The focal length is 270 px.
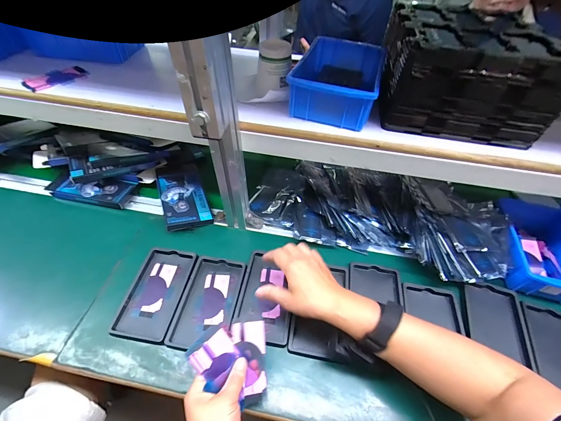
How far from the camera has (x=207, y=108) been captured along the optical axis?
31.7 centimetres

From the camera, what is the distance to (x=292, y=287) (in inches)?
14.31

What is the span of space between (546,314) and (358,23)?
3.544ft

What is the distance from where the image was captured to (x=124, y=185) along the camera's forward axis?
60.8 cm

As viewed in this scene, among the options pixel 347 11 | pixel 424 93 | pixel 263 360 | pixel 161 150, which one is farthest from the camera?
pixel 347 11

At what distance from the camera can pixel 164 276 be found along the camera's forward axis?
488 mm

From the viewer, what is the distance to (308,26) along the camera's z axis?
113.0 centimetres

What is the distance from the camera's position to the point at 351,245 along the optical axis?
0.543 metres

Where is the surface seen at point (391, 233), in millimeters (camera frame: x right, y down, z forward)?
(224, 46, 537)

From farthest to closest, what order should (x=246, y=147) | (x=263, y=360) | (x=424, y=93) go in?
(x=246, y=147) > (x=263, y=360) > (x=424, y=93)

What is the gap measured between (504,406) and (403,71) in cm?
40.7

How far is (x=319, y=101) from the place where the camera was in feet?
1.296

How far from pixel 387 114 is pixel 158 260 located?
478 millimetres

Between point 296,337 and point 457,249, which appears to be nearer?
point 296,337

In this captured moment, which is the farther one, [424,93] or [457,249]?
[457,249]

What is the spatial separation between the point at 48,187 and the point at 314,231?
23.61 inches

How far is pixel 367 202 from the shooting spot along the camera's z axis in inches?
21.74

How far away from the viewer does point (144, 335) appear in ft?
1.384

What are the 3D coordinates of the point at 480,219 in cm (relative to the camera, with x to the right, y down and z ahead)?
(40.1, 1.8, 53.3)

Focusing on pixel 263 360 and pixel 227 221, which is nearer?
pixel 263 360

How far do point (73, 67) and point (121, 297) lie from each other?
438mm

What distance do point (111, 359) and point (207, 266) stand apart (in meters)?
0.195

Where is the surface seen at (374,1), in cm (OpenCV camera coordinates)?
(34.2, -76.0, 96.2)
